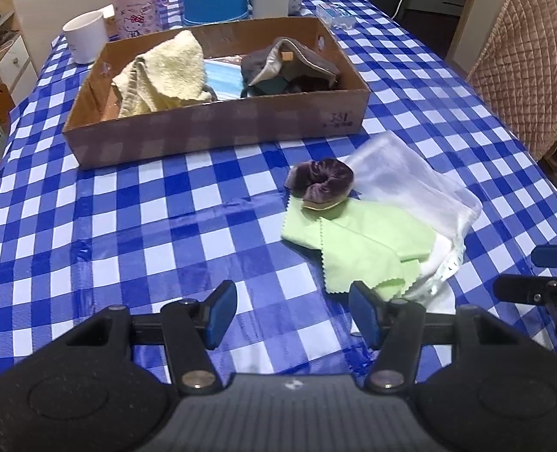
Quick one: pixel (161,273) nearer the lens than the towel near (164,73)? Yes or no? yes
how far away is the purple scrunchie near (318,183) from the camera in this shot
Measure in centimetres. Roughly 29 centimetres.
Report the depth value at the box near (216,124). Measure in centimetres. That's 32 centimetres.
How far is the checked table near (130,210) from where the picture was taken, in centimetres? About 31 centimetres from the camera.
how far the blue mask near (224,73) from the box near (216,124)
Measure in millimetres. It comes to 158 millimetres.
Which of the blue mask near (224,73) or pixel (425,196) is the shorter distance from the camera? The nearer one is pixel (425,196).
